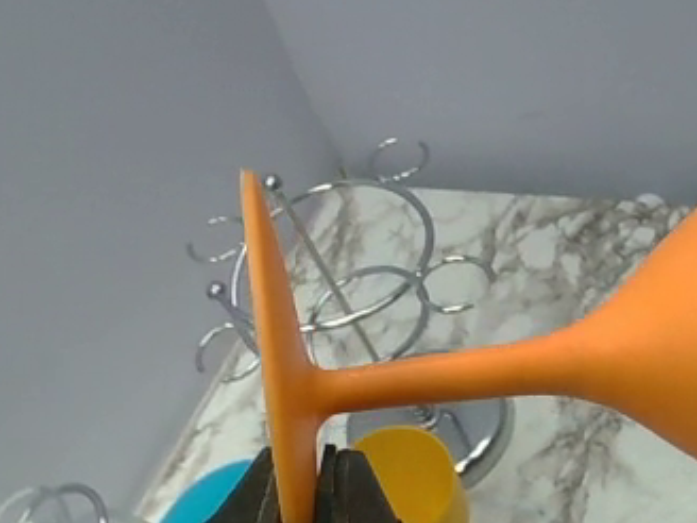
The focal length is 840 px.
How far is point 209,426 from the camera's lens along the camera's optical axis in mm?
819

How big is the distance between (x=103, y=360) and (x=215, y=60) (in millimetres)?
309

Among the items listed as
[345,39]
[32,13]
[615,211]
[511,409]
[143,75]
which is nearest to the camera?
[32,13]

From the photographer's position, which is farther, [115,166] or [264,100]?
[264,100]

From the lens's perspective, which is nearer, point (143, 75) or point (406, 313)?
point (143, 75)

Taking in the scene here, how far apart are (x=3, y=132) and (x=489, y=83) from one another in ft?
1.491

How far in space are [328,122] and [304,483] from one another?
0.896 metres

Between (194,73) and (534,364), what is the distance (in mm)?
722

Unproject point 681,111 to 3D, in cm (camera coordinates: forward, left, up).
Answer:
(76.9, -30.1, 13.4)

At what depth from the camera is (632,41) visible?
2.434 feet

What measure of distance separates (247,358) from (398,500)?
1.202 feet

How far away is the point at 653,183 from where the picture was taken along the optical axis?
0.842 metres

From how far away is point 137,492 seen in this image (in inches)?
31.49

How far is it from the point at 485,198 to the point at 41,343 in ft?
1.553

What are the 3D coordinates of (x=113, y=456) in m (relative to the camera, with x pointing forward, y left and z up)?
(0.772, 0.222, -0.183)

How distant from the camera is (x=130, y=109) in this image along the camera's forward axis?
0.753 m

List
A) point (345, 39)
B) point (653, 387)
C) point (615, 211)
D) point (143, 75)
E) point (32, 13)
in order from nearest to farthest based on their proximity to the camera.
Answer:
point (653, 387)
point (32, 13)
point (143, 75)
point (615, 211)
point (345, 39)

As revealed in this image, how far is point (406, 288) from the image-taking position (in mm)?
826

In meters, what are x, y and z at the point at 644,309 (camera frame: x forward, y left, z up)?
(0.137, -0.049, -0.008)

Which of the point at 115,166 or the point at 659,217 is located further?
the point at 659,217

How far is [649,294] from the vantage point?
138mm

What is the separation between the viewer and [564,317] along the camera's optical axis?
0.759 m

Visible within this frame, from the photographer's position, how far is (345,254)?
36.22 inches
